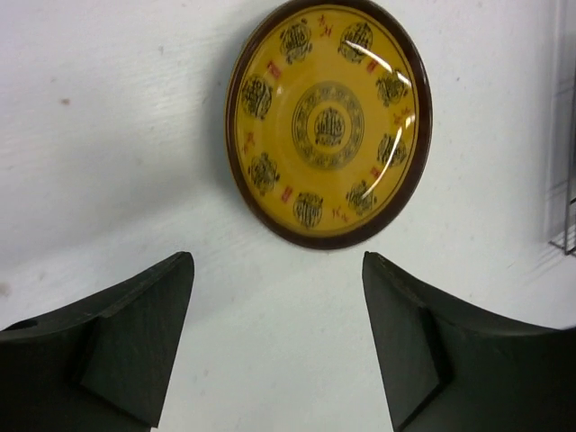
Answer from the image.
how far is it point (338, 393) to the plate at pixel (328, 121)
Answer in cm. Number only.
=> 22.9
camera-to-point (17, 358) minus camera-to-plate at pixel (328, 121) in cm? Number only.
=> -16.8
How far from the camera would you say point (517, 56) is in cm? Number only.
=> 30.0
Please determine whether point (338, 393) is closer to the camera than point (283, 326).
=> Nope
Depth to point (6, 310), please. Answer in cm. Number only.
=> 17.6
